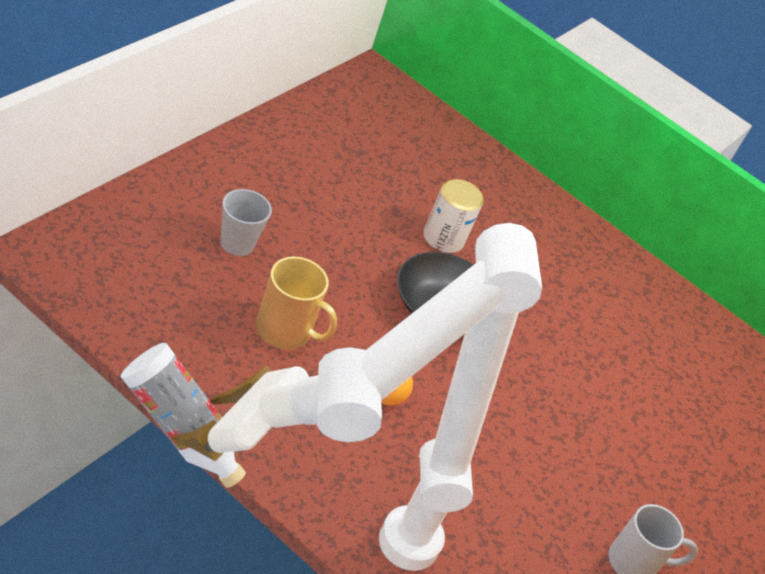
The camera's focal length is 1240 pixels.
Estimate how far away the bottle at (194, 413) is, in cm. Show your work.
Real size ≈ 6.4 cm
Opposite edges: (167, 435), (210, 402)
Size in pixels = √((210 − 167)² + (435 − 402)²) = 54 px
Depth = focal length × real size / size in pixels = 1240 × 6.4 / 54 = 147.0 cm
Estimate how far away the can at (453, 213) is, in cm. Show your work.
Real size ≈ 12.7 cm
Opposite edges: (437, 250), (468, 182)
Size in pixels = √((468 − 437)² + (250 − 182)²) = 75 px
Depth = focal length × real size / size in pixels = 1240 × 12.7 / 75 = 210.0 cm
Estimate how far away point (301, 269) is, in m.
1.871
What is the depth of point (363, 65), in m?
2.429
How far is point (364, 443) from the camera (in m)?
1.796
